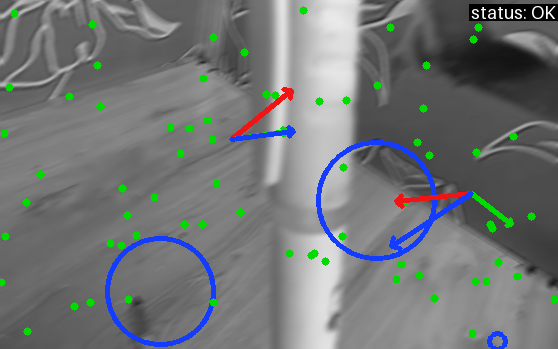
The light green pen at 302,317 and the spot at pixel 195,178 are 49.5 cm apart.
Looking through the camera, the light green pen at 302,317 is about 6.9 cm away.
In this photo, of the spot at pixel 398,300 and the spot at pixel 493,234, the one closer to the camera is the spot at pixel 398,300.
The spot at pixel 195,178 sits 55.1 cm from the camera.
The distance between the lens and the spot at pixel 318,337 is 7.0 cm.
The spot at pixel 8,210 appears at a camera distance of 45.1 cm.
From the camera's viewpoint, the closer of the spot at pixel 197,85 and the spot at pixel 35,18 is the spot at pixel 35,18.
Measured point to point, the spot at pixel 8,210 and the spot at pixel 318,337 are 47.5 cm apart.
